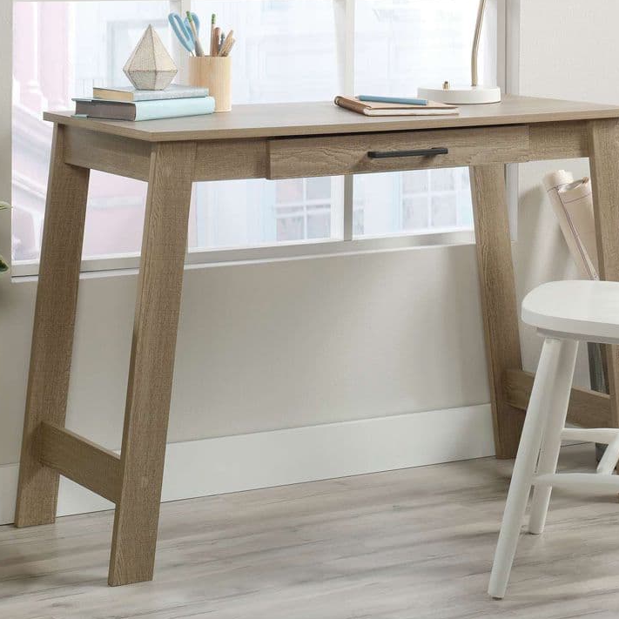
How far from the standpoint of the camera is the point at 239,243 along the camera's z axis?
5.50m

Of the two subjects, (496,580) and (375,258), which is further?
(375,258)

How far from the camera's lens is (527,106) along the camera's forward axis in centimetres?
514

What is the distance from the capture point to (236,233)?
5483mm

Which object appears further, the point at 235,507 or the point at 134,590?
the point at 235,507

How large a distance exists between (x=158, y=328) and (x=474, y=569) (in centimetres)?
78

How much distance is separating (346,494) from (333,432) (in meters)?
0.24

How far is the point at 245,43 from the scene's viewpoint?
17.6 ft

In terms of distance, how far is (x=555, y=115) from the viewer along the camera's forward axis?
16.1ft

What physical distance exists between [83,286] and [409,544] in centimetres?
90

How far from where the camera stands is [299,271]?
5.47 metres

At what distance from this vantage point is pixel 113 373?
5.18 meters

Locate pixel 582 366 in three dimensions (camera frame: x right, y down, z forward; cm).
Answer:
(70, 15, 609)

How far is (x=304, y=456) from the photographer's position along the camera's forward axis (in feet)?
18.3

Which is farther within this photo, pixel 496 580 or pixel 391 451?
pixel 391 451

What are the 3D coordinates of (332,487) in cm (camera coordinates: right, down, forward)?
(5, 41, 551)

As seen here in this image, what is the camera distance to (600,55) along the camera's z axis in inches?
234

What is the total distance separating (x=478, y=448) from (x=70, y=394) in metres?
1.24

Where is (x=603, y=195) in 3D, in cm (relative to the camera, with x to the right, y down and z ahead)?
(63, -24, 509)

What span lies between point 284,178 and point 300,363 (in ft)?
3.87

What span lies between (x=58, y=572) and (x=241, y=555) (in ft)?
1.23
